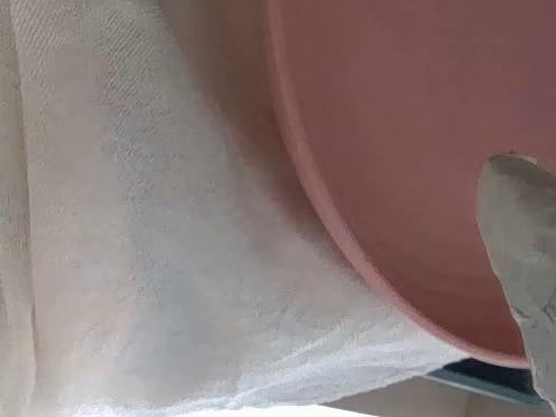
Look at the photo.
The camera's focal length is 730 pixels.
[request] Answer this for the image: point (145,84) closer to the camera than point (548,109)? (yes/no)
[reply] Yes.
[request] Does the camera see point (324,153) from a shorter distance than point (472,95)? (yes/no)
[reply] Yes.
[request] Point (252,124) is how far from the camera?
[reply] 0.180 meters.
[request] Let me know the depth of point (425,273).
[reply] 0.212 meters.
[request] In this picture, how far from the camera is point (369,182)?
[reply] 0.213 meters.
